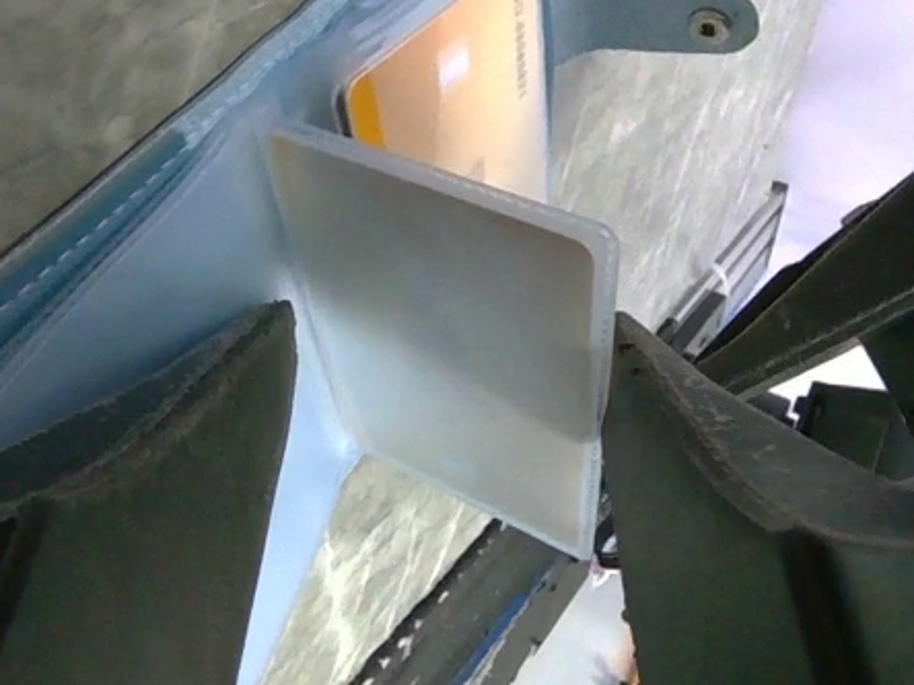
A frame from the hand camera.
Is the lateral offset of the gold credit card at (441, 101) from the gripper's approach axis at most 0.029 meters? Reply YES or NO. YES
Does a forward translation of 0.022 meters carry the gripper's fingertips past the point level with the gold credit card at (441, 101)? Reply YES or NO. NO
